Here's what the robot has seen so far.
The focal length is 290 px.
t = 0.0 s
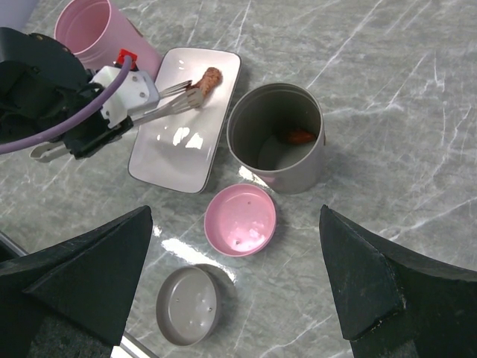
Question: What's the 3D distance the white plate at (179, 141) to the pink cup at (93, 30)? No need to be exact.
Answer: about 24 cm

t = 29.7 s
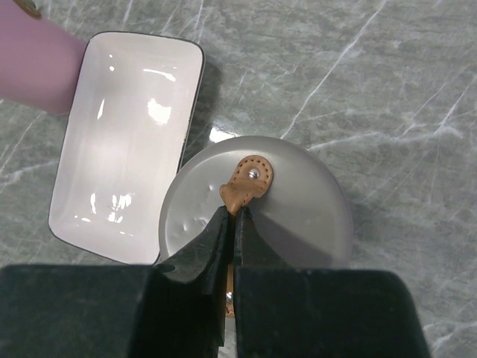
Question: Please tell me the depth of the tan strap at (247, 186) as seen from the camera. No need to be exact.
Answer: about 14 cm

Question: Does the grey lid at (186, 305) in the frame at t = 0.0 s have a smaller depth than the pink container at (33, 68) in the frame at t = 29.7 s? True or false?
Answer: false

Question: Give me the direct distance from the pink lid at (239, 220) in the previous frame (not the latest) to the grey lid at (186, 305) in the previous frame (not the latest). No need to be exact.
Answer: about 16 cm

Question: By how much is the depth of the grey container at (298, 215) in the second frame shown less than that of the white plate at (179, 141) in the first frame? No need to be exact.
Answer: 36 cm

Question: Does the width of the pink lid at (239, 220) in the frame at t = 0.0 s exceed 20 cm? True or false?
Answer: false

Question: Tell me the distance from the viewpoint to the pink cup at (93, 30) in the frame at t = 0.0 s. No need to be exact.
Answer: about 49 cm

